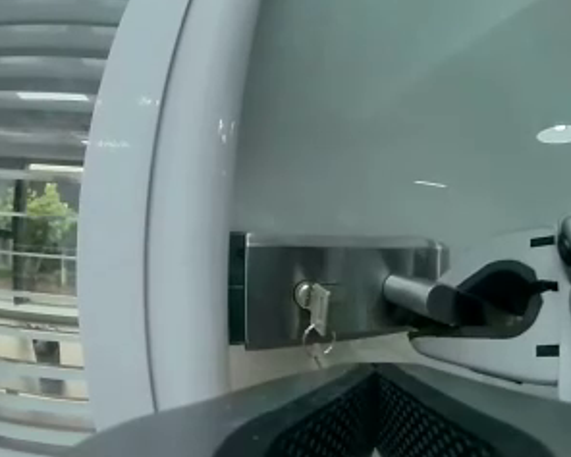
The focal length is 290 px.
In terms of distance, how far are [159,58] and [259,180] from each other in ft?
0.312

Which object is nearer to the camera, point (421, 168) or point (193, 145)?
point (193, 145)

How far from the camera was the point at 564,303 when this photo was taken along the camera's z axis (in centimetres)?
10.1

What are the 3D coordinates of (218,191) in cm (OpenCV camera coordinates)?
(-3.7, -2.0, 16.2)

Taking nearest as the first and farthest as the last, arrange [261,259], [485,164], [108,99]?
1. [108,99]
2. [261,259]
3. [485,164]

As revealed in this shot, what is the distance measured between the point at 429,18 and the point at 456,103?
100 mm

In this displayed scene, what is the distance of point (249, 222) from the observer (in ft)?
0.648

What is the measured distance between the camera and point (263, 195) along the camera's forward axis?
200 millimetres

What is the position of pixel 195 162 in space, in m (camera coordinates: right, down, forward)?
(-0.046, -0.033, 0.149)

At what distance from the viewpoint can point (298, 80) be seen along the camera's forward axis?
0.207 meters

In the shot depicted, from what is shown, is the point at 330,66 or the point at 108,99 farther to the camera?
the point at 330,66

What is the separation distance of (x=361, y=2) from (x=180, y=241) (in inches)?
9.95

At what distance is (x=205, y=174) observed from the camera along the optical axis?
0.153 m

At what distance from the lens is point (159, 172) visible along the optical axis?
5.61 inches

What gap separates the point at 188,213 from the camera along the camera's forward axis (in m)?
0.148

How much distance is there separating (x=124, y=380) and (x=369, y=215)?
0.189m

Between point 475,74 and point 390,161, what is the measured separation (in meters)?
0.169

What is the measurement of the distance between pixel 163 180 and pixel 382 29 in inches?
9.05

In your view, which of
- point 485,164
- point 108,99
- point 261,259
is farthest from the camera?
point 485,164

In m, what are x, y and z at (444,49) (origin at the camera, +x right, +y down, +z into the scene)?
(0.156, -0.192, 0.241)

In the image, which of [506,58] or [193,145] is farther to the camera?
[506,58]

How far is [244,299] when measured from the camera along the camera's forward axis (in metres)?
0.182

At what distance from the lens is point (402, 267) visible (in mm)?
206
